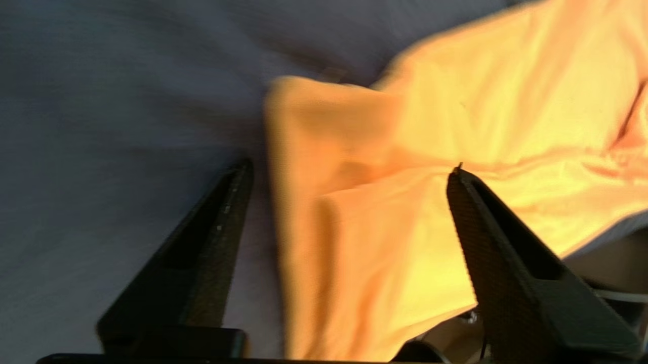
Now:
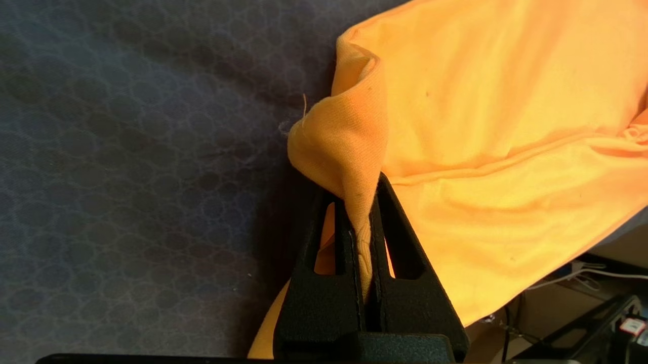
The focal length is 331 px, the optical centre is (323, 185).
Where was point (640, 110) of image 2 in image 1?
[619, 136]
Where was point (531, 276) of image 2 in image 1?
hidden
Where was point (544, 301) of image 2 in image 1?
hidden
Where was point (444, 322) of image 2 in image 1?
on the gripper
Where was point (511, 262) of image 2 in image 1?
hidden
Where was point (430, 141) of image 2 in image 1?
[462, 144]
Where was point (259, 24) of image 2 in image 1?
[352, 38]
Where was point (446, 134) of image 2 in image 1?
[474, 139]
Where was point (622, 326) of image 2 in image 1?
hidden
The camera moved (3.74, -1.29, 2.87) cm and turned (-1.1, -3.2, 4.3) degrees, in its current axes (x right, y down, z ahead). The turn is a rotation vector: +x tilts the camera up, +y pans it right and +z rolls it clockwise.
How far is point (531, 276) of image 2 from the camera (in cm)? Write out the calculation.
Match in image 1: hidden, so can't triangulate
Estimated depth ≈ 21.8 cm
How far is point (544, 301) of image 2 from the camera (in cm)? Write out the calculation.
Match in image 1: hidden, so can't triangulate
Estimated depth ≈ 112.2 cm
